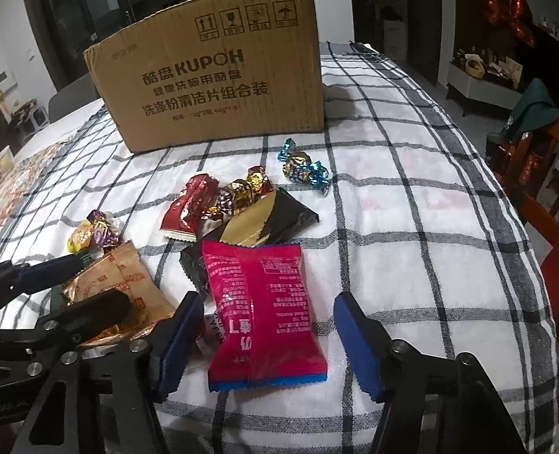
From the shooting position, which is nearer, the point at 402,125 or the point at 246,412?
the point at 246,412

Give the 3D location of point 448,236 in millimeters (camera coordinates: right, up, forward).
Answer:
(115, -6, 145)

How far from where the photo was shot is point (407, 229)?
15.3cm

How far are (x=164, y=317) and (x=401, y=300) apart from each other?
0.131 metres

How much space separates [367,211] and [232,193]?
9.4 centimetres

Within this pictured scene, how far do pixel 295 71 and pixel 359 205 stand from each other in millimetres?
123

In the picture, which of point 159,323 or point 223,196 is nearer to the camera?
point 159,323

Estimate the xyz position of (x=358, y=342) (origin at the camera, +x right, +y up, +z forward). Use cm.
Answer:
(2.9, -4.2, 8.3)

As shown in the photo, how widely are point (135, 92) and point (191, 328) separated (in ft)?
0.766

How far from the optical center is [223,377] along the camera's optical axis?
92 millimetres

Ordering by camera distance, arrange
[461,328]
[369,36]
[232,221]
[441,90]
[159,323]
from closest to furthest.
[159,323]
[461,328]
[232,221]
[441,90]
[369,36]

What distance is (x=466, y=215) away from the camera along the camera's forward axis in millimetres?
152

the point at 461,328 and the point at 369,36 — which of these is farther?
the point at 369,36

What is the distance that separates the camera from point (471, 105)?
59.96 inches

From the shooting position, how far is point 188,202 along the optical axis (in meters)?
0.173

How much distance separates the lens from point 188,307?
0.324 ft

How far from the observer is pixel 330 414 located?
0.094m

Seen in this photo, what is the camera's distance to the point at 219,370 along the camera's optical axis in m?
0.093

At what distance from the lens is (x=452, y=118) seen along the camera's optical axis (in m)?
1.558

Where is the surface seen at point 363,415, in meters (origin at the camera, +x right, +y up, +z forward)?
(0.041, -0.088, 0.091)

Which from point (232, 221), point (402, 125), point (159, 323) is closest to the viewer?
point (159, 323)

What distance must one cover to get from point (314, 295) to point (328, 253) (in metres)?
0.028

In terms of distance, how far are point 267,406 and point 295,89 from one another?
23.0 centimetres
